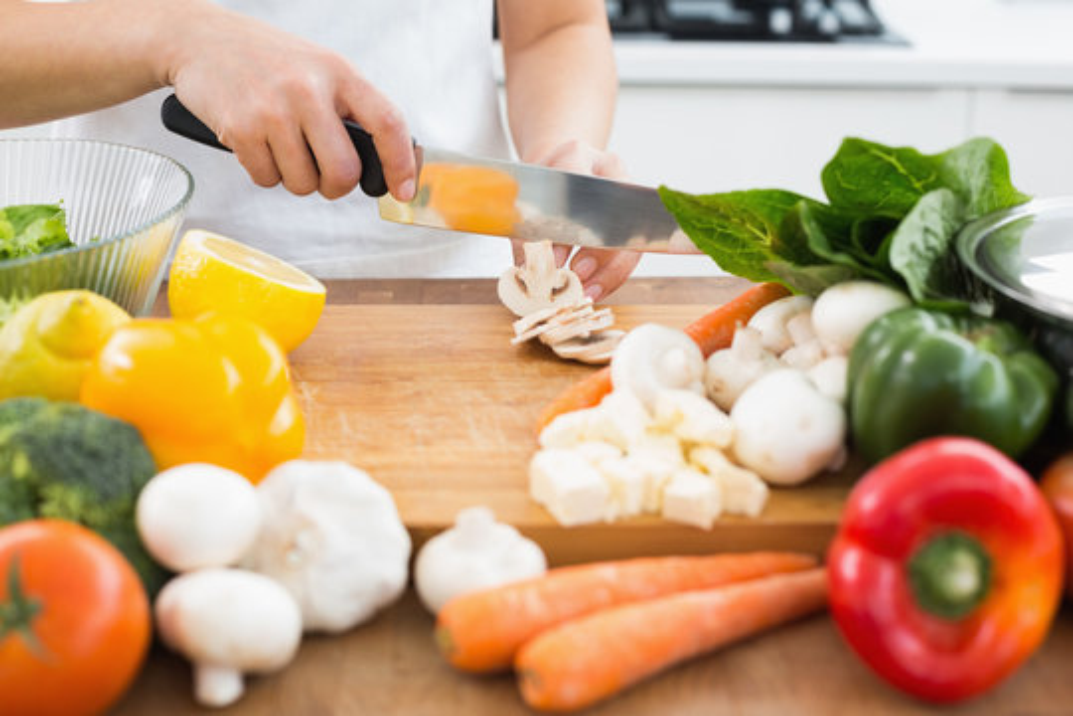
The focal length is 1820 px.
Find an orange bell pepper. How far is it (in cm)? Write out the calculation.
Location: (201, 392)
Edge pixels: (96, 358), (305, 426)
Apparent size = √((305 - 96)² + (426 - 358)²) = 220 px
True size ≈ 9.1 cm
Depth = focal length · true size / apparent size = 1820 · 9.1 / 220 = 75.3 cm
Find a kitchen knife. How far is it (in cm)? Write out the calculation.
Location: (503, 195)
Edge pixels: (165, 124), (698, 251)
Apparent size = √((698 - 165)² + (251 - 124)²) = 548 px
True size ≈ 30.8 cm
Depth = focal length · true size / apparent size = 1820 · 30.8 / 548 = 102.3 cm
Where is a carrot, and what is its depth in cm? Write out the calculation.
Location: (583, 593)
Edge pixels: (436, 637), (809, 557)
Apparent size = √((809 - 436)² + (637 - 557)²) = 381 px
True size ≈ 15.1 cm
Depth = focal length · true size / apparent size = 1820 · 15.1 / 381 = 72.1 cm
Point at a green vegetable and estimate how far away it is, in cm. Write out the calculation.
Location: (859, 221)
Edge pixels: (692, 237), (1026, 197)
Apparent size = √((1026 - 692)² + (237 - 197)²) = 336 px
True size ≈ 16.4 cm
Depth = focal length · true size / apparent size = 1820 · 16.4 / 336 = 88.8 cm
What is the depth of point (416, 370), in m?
0.973
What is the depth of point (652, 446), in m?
0.815
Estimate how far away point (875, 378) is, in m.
0.767
